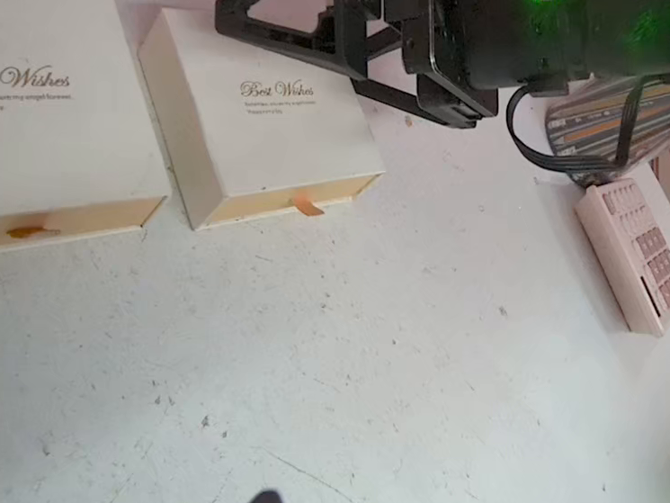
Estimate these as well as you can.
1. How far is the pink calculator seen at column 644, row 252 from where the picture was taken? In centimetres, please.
approximately 45.4 centimetres
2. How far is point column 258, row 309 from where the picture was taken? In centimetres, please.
approximately 30.9 centimetres
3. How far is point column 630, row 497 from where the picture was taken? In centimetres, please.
approximately 39.1 centimetres
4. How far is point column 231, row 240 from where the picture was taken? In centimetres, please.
approximately 31.5 centimetres
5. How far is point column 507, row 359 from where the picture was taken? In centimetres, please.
approximately 37.7 centimetres
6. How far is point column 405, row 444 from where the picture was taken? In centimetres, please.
approximately 32.2 centimetres
